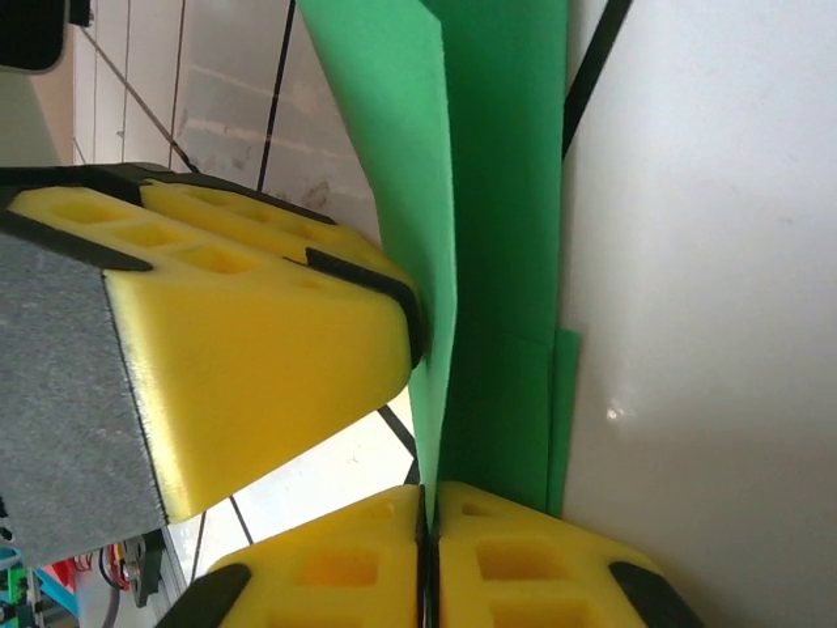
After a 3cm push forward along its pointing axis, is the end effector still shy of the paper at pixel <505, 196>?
no

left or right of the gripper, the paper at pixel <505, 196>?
right

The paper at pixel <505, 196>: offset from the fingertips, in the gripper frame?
right 1.2cm / up 5.3cm / forward 1.4cm

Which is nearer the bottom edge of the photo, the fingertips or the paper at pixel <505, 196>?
the fingertips

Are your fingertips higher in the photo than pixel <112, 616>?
yes

